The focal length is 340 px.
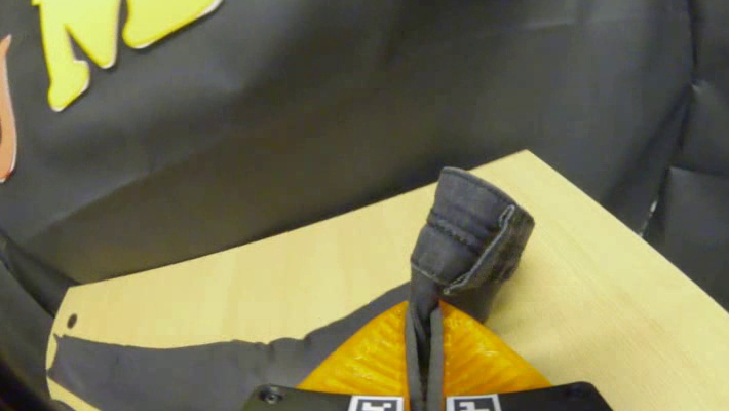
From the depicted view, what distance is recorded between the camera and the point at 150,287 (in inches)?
19.36

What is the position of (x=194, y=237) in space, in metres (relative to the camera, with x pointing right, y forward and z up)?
(-0.287, 0.506, -0.067)

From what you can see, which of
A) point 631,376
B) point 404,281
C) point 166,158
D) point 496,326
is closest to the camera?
point 631,376

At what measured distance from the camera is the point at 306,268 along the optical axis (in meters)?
0.41

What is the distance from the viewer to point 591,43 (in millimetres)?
378

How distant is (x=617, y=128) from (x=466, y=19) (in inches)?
13.63

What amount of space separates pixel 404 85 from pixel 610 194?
484mm

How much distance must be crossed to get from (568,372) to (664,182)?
69.8 centimetres

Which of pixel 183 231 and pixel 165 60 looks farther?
pixel 183 231

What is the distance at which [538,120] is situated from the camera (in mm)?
457

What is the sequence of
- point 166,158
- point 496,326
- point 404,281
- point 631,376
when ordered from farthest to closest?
point 166,158 → point 404,281 → point 496,326 → point 631,376

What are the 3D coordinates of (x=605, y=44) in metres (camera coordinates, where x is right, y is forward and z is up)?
(0.385, 0.373, 0.292)

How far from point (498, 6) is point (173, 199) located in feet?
1.89

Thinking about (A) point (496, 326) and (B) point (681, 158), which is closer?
(A) point (496, 326)

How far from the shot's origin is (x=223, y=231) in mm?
507

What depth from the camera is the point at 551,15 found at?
0.36 m

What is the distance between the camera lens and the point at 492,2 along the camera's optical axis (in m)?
0.35

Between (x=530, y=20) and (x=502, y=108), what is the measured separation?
0.539 feet

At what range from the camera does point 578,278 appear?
0.802 feet

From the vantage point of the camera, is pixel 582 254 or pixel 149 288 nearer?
pixel 582 254

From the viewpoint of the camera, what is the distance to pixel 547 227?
1.036 feet

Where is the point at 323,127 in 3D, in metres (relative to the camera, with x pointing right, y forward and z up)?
(-0.056, 0.425, 0.114)

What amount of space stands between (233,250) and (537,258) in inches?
17.16
